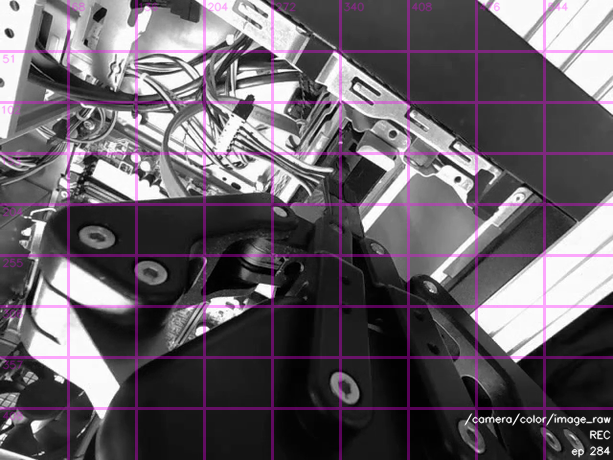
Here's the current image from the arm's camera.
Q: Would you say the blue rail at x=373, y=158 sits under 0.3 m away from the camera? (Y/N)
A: Y
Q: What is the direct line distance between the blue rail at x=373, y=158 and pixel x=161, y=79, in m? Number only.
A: 0.210
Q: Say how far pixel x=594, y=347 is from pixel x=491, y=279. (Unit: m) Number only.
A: 0.338
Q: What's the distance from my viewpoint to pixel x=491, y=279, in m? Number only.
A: 0.174
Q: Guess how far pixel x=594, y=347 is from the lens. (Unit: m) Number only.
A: 0.404
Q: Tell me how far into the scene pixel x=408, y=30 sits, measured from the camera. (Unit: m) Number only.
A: 0.126
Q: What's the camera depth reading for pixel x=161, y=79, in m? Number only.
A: 0.292
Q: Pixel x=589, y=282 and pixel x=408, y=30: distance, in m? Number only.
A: 0.383
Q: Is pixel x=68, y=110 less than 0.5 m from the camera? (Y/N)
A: Y
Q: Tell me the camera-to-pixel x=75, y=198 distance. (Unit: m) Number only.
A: 0.341
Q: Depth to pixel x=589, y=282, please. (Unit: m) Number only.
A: 0.384
